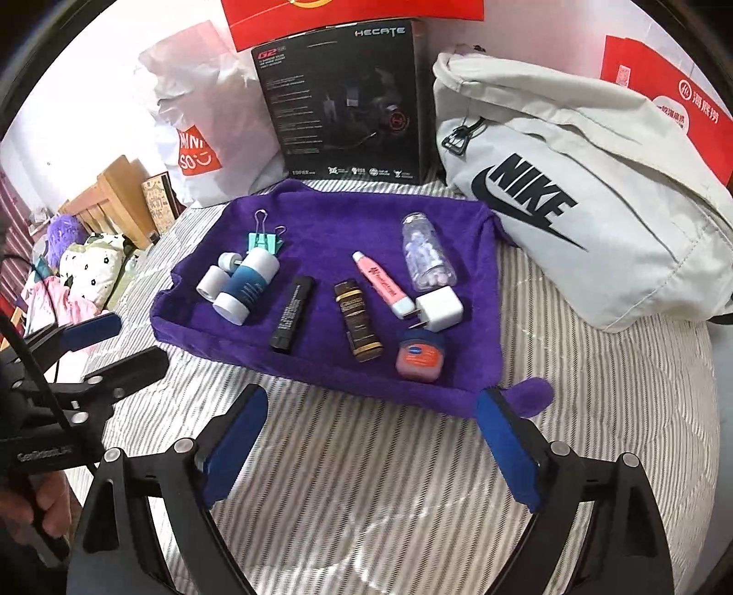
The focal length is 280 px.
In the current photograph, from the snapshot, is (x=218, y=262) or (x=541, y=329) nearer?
(x=541, y=329)

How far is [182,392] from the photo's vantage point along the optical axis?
228 mm

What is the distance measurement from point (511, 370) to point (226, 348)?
0.235 meters

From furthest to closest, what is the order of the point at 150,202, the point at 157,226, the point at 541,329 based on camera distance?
the point at 157,226 → the point at 150,202 → the point at 541,329

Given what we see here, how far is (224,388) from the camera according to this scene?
227 millimetres

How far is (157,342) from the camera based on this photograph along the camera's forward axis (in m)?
0.267

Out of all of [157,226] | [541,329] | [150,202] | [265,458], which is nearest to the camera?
[265,458]

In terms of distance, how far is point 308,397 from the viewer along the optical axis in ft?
0.708

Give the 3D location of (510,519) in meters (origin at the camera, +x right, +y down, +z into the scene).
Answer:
(0.098, 0.149, 0.142)

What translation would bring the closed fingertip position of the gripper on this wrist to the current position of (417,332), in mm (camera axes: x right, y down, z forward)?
(32, -20, 79)

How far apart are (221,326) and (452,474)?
9.90 inches

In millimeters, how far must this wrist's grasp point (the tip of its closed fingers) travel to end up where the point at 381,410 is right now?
86

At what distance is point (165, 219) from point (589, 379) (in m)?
1.003

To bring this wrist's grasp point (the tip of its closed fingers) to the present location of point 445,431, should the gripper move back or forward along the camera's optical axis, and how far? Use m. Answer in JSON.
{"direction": "forward", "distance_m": 0.059}

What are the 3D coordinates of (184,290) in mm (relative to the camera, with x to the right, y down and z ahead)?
(-211, -23, 265)

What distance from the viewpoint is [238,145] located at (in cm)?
31.4

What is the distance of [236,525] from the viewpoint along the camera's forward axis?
0.156m

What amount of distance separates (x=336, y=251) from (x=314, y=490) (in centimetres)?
22.9

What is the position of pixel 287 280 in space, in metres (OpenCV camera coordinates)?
(-0.088, -0.032, 0.281)

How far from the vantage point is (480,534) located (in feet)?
0.459

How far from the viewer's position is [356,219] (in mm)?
311

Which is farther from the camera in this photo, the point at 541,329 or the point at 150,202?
the point at 150,202

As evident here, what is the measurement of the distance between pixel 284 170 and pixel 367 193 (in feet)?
0.643

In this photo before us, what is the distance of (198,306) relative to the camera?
27.9 cm

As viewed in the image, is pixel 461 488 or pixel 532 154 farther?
pixel 532 154

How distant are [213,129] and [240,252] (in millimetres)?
177

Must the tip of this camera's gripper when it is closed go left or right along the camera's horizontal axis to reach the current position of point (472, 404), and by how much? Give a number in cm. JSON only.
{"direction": "right", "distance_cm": 6.2}
